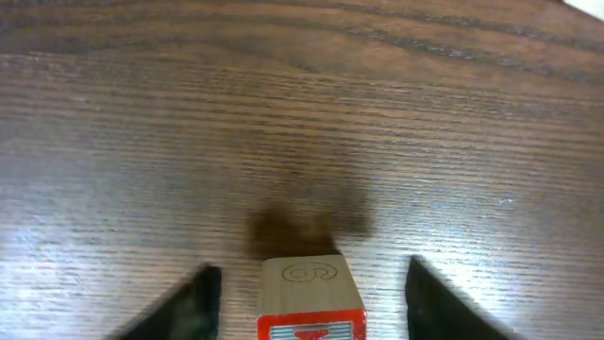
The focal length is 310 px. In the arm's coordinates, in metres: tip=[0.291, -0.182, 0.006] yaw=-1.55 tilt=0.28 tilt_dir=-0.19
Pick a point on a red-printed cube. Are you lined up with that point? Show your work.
Red-printed cube: at (310, 293)
Going straight down, the gripper lands at: (299, 279)
Offset right in the image ≈ 0.003 m
Offset up in the image ≈ -0.001 m
Image right, in the arm's axes = (cos(yaw), sin(yaw)) = (cos(-1.55), sin(-1.55)) = (0.021, -1.000)
Image up, in the arm's axes = (-sin(yaw), cos(yaw)) = (1.000, 0.021)
Move = offset right * image right + offset up * image up = 0.003 * (0.021, -1.000) + (-0.001) * (1.000, 0.021) = (-0.001, -0.003) m
Goal = tip + move = (0.291, -0.182) + (-0.001, -0.003) = (0.290, -0.185) m
Length of the move = sqrt((-0.001)^2 + (-0.003)^2) = 0.003 m
Lined up (within 0.02 m)? 0.003 < 0.02, so yes
